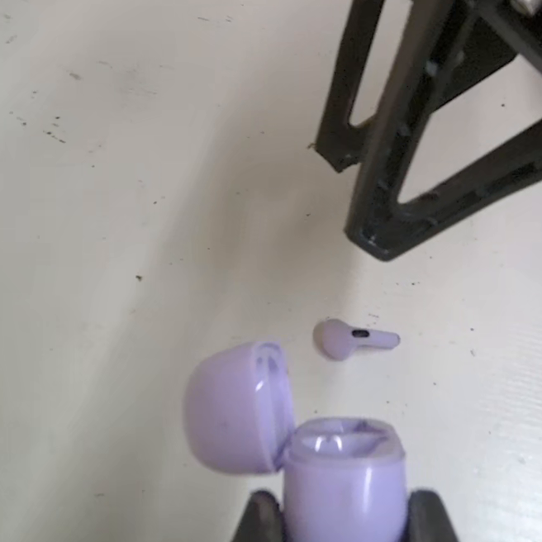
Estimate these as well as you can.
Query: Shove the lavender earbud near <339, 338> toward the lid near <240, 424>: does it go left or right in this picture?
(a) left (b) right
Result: (a)
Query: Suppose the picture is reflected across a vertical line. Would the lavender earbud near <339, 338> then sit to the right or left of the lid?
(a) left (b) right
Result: (a)
